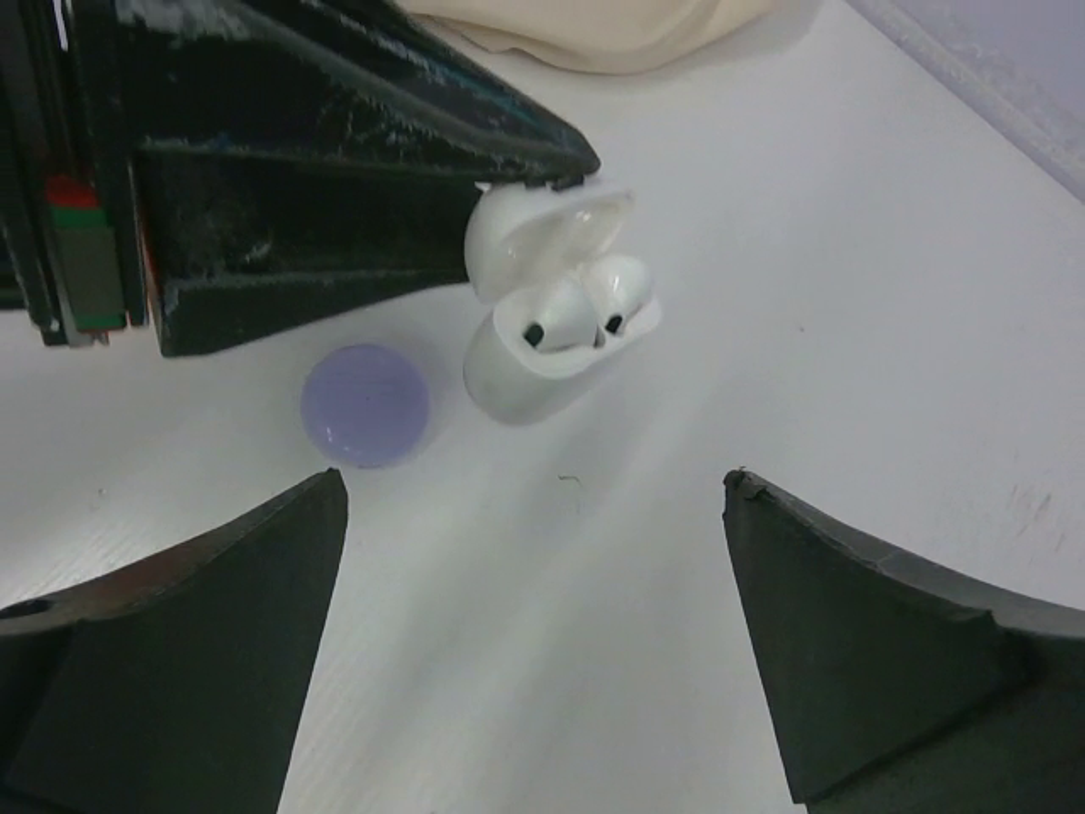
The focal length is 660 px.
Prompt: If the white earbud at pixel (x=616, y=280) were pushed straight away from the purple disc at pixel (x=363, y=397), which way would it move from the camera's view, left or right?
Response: Right.

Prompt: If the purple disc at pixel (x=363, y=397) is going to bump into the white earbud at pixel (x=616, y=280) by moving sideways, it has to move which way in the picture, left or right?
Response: Right.

